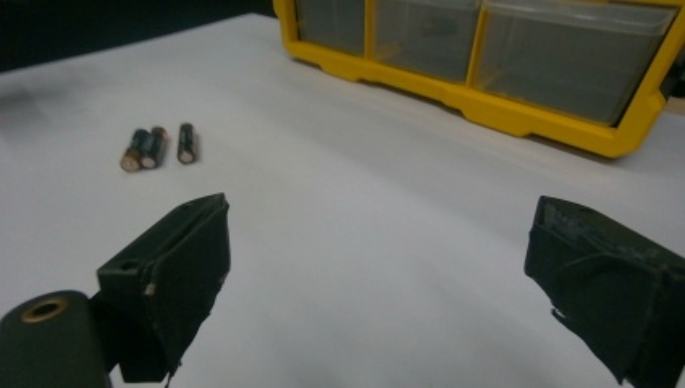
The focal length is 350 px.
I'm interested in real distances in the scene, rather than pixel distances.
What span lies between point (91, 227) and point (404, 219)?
21.5 cm

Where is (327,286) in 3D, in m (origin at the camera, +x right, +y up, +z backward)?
(-0.008, -0.053, -0.198)

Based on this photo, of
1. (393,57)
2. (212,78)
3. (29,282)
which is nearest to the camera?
(29,282)

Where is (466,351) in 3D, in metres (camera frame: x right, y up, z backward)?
(0.059, -0.075, -0.166)

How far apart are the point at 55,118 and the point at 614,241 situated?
0.475 metres

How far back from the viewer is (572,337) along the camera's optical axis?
0.557 ft

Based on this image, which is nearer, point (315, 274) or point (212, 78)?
point (315, 274)

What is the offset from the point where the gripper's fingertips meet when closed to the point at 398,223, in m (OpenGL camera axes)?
(0.029, -0.014, -0.121)

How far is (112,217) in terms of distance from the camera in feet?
0.810

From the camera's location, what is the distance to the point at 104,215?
24.8 cm

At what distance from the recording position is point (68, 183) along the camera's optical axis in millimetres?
278

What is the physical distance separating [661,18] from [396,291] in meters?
0.234

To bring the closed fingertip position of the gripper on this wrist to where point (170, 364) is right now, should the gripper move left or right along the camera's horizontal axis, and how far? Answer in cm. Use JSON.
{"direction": "left", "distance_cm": 4.1}

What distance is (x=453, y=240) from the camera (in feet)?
0.724

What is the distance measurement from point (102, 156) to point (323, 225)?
0.718 feet

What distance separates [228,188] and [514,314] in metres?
0.208

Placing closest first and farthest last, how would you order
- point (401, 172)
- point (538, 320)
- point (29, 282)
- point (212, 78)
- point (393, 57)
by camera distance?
point (538, 320) < point (29, 282) < point (401, 172) < point (393, 57) < point (212, 78)

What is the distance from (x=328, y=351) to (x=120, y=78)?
1.499 ft

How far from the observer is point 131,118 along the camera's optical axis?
36.2 centimetres

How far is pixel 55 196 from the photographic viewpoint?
26.6 centimetres

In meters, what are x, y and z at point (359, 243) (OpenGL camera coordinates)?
(0.011, -0.031, -0.222)

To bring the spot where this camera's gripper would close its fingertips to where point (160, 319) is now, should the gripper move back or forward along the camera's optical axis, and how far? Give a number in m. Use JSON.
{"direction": "back", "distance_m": 0.049}

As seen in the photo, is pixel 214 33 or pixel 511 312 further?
pixel 214 33

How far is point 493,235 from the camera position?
0.222 metres

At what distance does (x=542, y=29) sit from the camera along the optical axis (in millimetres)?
260

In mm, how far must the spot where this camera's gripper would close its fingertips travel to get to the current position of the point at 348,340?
90

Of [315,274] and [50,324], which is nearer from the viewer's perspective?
[50,324]
